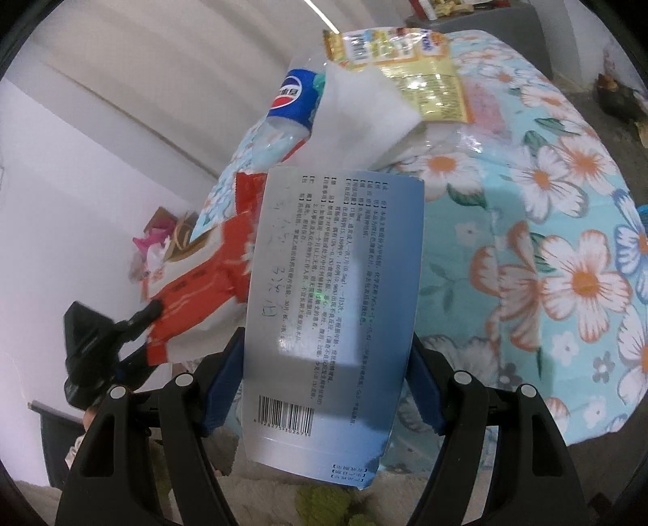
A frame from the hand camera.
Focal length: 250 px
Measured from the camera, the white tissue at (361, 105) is 6 in away.
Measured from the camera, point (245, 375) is 4 in away.
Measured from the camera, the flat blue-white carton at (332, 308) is 4 in away.
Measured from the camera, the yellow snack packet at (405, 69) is 5 in away.
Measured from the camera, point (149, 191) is 43 in away.
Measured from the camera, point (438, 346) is 5 in away.
